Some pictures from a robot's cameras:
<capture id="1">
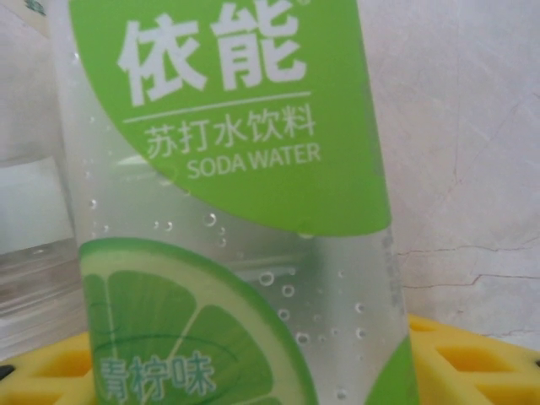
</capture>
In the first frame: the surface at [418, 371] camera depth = 2.4 inches
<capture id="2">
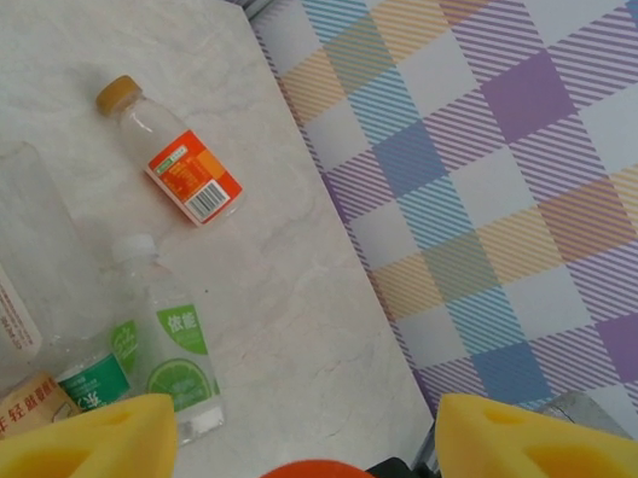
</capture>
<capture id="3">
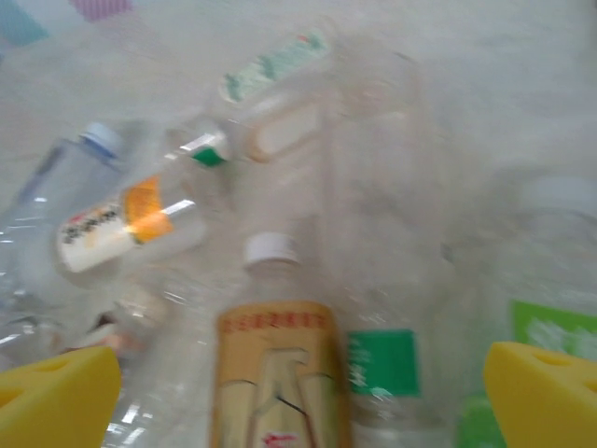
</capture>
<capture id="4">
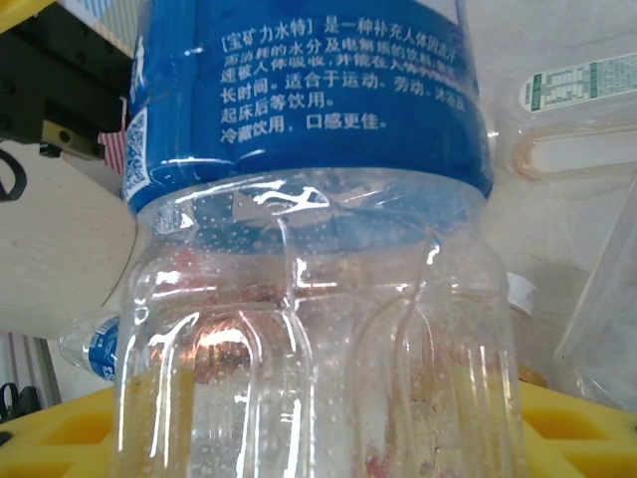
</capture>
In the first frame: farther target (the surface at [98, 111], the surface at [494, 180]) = The surface at [494, 180]
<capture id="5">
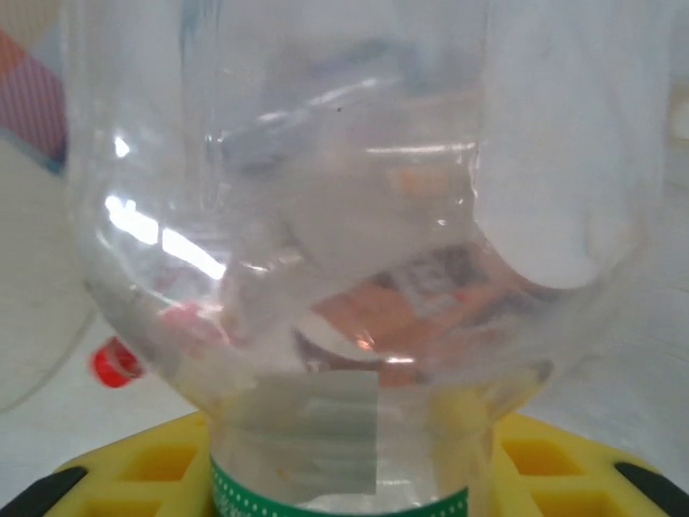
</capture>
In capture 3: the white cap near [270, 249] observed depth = 8.0 inches
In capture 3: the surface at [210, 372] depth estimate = 9.3 inches
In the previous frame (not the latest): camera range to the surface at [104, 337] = 13.8 inches
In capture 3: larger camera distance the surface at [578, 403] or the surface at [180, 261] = The surface at [180, 261]
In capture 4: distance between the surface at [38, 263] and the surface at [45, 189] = 3.0 inches
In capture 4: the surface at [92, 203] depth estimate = 17.5 inches
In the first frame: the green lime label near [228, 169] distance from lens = 1.9 inches
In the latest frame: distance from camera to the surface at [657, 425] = 7.0 inches
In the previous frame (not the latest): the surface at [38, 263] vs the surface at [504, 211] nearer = The surface at [504, 211]
